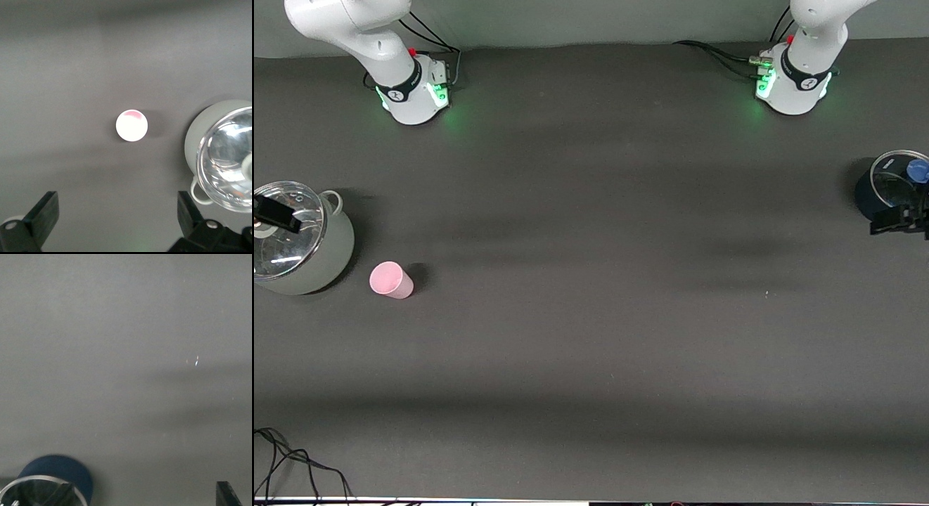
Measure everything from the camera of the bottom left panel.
How far must the end effector move forward until its tips are level with the blue saucepan seen at (x=70, y=470)? Round it. -> 0.32 m
How far laterally do the gripper fingers have to travel to be aligned with the blue saucepan seen at (x=70, y=470)? Round it. -> left 0.18 m
